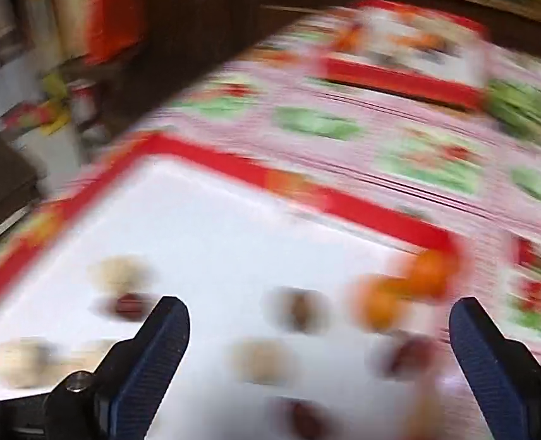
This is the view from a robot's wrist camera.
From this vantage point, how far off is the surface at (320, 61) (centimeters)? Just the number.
41
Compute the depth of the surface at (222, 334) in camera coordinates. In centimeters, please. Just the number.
20
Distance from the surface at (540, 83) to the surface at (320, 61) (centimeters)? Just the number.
33
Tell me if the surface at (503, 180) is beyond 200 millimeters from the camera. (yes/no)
yes
